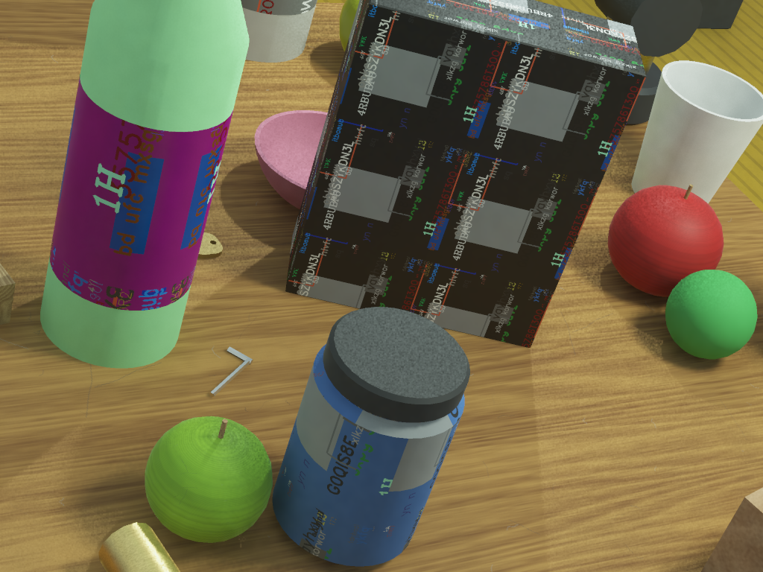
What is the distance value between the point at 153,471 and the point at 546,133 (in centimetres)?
28.9

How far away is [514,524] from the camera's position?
29.65 inches

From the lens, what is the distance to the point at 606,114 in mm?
785

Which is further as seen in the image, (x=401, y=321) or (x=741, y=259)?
(x=741, y=259)

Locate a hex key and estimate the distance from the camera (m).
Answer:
[235, 372], 0.785 m

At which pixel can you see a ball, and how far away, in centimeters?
(711, 314), 88.5 centimeters

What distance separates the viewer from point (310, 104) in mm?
1047

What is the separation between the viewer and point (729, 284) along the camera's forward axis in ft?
2.929

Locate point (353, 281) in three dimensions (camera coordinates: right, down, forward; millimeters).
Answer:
(-17, -2, 854)

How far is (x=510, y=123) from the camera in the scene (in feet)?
2.589

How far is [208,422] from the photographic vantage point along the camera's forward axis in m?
0.673

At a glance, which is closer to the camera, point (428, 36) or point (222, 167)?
point (428, 36)

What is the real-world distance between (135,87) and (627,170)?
1.720ft

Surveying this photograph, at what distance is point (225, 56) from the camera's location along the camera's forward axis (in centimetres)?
67.2

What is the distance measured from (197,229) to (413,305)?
174 mm

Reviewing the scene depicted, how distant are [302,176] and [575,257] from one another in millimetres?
193

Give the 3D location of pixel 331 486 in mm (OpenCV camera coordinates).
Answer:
(-23, 93, 665)

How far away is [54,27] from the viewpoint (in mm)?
1036

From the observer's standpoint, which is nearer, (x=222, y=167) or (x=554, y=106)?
(x=554, y=106)
